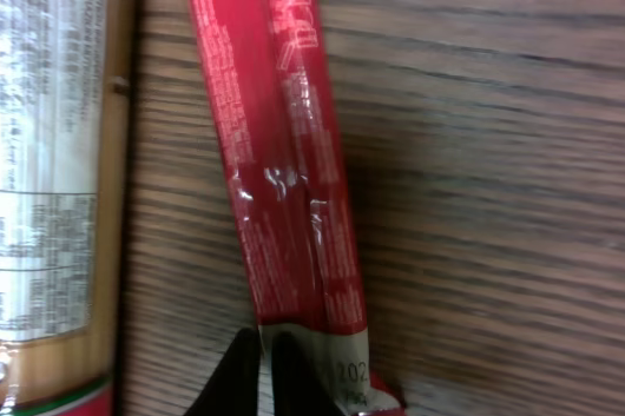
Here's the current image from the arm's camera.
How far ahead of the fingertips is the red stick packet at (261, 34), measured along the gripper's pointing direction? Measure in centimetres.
Around 2.5 cm
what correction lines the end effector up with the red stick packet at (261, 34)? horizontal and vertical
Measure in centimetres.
Left 0.2 cm, up 7.1 cm
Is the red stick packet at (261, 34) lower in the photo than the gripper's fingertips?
No
